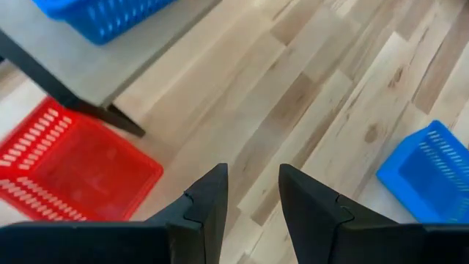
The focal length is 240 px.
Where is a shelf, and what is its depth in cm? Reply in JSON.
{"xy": [121, 64], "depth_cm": 19.1}
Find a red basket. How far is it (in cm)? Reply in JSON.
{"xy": [69, 172], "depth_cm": 30.1}
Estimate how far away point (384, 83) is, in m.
0.414
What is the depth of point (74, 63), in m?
0.185
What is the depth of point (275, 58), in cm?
38.6
